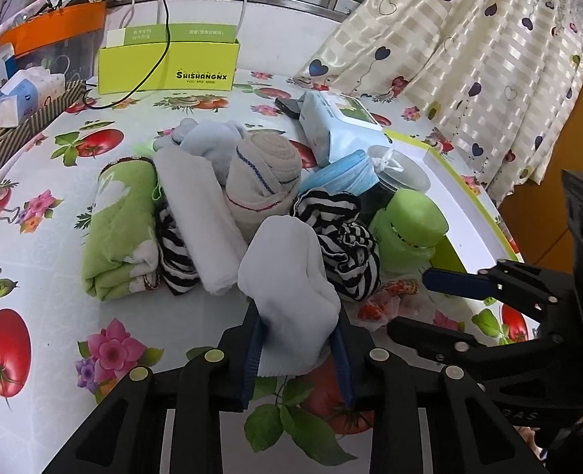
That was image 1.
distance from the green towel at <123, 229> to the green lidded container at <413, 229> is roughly 0.189 m
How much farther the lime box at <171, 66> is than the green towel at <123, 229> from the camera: 0.214 m.
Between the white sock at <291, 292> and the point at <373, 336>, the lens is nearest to the white sock at <291, 292>.
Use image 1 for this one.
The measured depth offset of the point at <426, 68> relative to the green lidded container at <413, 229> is 0.335 m.
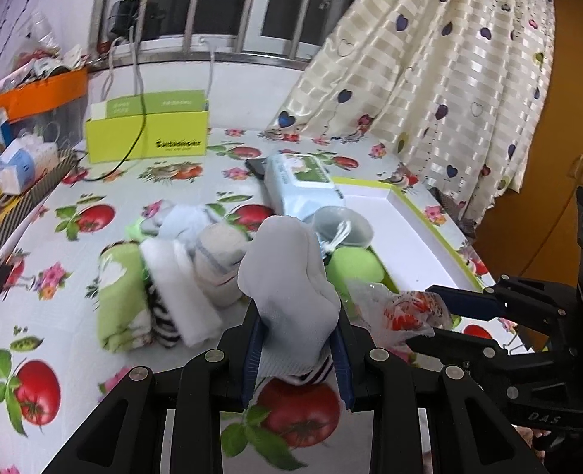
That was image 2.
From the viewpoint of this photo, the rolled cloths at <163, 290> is 0.185 m away.
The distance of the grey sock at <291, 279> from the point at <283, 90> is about 0.644 m.
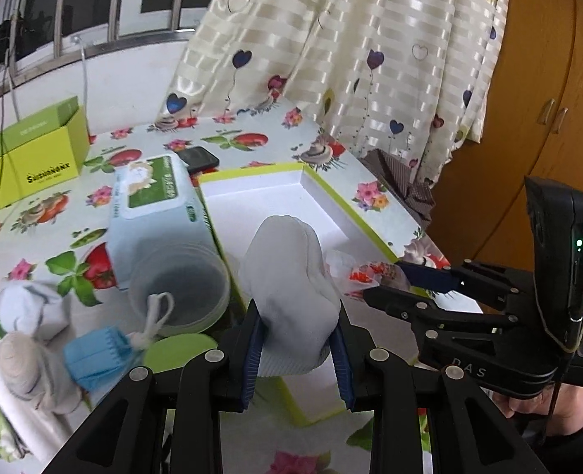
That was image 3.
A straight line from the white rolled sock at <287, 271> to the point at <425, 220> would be 0.711 m long.
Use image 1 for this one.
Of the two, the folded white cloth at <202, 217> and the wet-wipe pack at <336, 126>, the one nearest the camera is the folded white cloth.
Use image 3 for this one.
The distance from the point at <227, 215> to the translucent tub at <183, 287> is 0.146 m.
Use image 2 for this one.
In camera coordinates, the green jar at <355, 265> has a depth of 0.224 m.
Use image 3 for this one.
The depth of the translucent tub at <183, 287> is 0.158 m.
